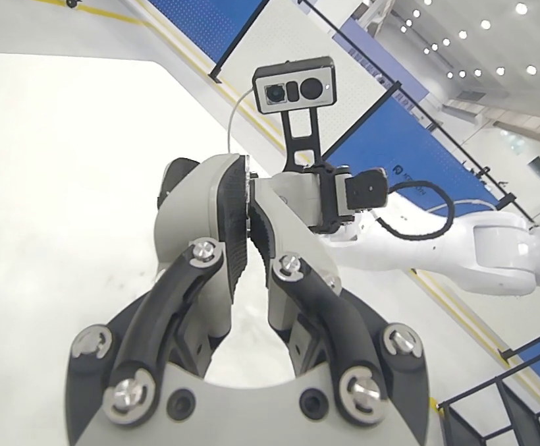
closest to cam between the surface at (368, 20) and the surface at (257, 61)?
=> the surface at (257, 61)
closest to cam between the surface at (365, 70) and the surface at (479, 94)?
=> the surface at (365, 70)
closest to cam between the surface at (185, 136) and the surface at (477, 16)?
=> the surface at (185, 136)
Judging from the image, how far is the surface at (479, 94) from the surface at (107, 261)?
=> 7.72 m
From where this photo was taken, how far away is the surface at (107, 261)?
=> 0.32 m
